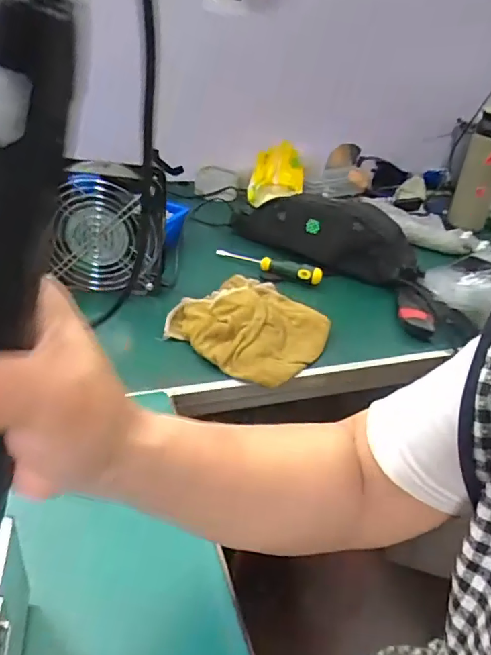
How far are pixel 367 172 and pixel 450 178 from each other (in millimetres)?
202

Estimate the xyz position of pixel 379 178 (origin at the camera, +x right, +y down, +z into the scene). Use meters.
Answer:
(0.284, -0.314, 1.072)

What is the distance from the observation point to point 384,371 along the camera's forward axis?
1.907 feet

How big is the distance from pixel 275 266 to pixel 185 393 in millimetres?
286

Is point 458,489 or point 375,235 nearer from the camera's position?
point 458,489

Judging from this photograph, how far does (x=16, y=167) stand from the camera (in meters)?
0.145

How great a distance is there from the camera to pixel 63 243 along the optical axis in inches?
24.02

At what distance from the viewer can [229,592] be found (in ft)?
1.052

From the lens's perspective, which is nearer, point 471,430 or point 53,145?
point 53,145

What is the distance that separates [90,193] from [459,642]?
523 mm

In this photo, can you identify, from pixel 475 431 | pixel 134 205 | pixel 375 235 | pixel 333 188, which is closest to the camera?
pixel 475 431

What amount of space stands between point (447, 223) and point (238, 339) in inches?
22.52

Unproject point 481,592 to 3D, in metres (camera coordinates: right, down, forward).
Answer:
(0.122, 0.137, 0.266)

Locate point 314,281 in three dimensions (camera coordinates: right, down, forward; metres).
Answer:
(0.095, -0.063, 0.703)

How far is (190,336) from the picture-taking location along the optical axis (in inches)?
22.31

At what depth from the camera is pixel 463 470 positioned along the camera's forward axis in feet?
0.896

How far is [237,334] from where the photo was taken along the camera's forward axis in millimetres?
544

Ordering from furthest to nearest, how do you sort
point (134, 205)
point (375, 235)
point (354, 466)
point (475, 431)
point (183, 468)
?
point (375, 235) → point (134, 205) → point (354, 466) → point (475, 431) → point (183, 468)

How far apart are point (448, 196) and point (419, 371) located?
638 mm

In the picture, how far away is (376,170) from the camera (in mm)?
1070

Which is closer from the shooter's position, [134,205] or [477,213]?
[134,205]

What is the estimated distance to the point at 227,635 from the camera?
0.307 m

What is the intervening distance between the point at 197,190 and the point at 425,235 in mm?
417
